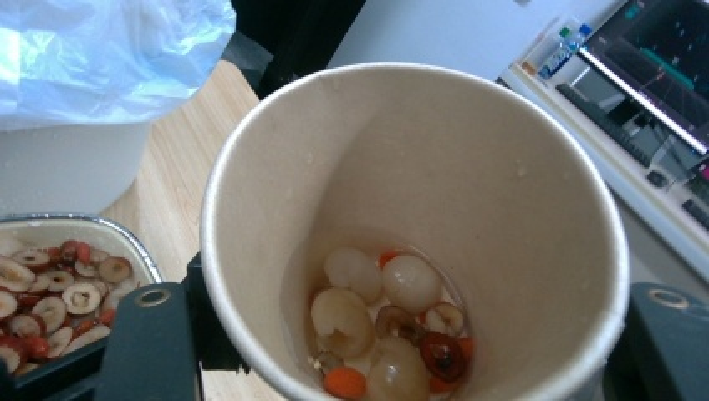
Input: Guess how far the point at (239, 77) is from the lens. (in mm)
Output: approximately 614 millimeters
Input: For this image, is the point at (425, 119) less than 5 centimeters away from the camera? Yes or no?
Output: no
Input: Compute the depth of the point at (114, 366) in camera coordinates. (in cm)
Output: approximately 5.3 centimeters
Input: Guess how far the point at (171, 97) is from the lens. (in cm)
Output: approximately 24.5 centimeters
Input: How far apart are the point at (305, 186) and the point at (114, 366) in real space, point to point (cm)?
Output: approximately 6.8 centimeters
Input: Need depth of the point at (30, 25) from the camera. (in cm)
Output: approximately 16.3 centimeters
